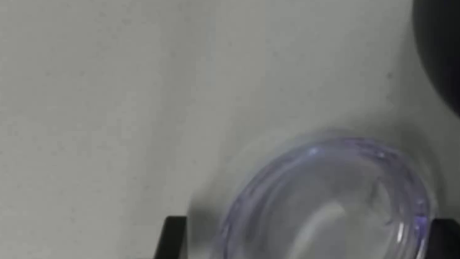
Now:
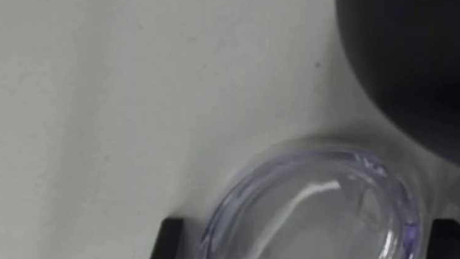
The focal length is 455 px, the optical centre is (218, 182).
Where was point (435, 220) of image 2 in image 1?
on the gripper
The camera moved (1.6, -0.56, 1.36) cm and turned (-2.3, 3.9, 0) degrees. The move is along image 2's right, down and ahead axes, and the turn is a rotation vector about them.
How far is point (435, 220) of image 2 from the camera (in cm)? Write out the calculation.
Same point in image 1: it moves with the camera, so can't triangulate
Estimated depth ≈ 15.6 cm
